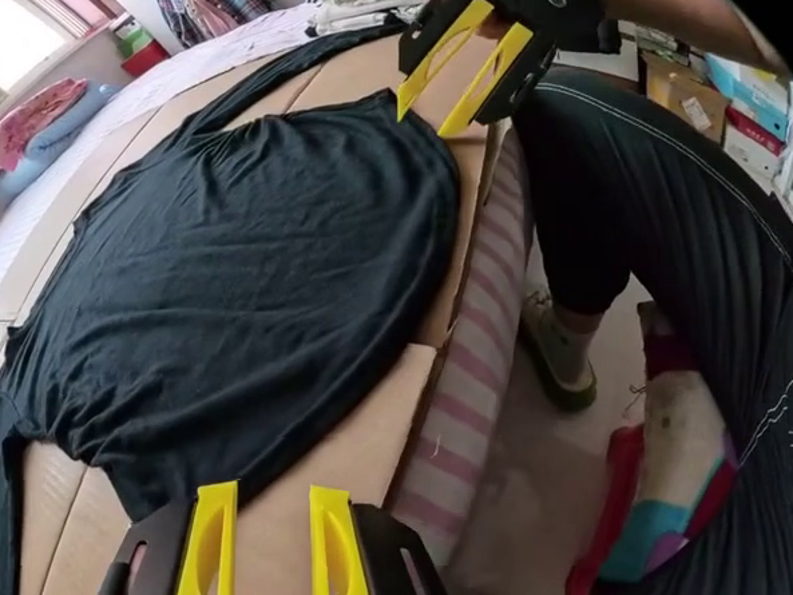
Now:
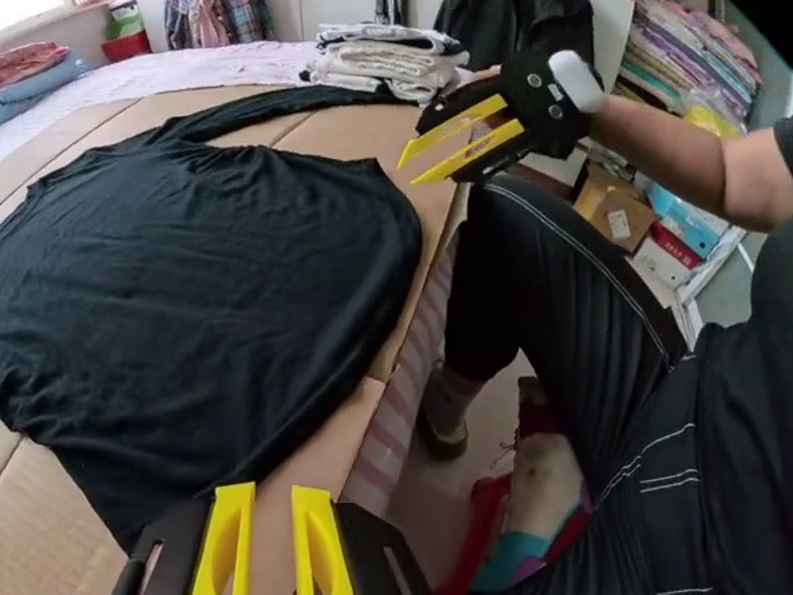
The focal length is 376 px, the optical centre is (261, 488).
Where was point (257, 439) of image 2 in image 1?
[287, 440]
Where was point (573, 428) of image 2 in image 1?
[705, 361]
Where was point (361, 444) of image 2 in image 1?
[415, 423]
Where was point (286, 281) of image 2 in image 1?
[311, 250]
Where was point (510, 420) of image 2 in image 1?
[637, 357]
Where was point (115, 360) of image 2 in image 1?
[153, 378]
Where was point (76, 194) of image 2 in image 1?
[113, 218]
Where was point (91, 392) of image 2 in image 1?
[133, 411]
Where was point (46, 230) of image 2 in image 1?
[91, 261]
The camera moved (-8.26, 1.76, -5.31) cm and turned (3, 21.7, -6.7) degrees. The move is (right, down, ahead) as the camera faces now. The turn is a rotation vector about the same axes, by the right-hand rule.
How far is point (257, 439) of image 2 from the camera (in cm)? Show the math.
Match in image 1: (287, 440)
Lens distortion: small
With the camera's turn undone = (287, 440) rotated by (-3, -21.7, 6.7) degrees = (146, 453)
Shift in x = 146 - 257 = -111 px
Pixels from centre = 146 - 261 = -115 px
Depth = (focal length * move right - pixels from centre * move ahead) / shift = (376 * (-8.26) - (-115) * (-5.31)) / (-111) = (-3105.76 - 610.65) / (-111) = -3716.41 / (-111) = 33.5 cm
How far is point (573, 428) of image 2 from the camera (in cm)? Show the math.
Match in image 1: (705, 361)
Lens distortion: too large to triangulate
Estimated depth: about 53.2 cm
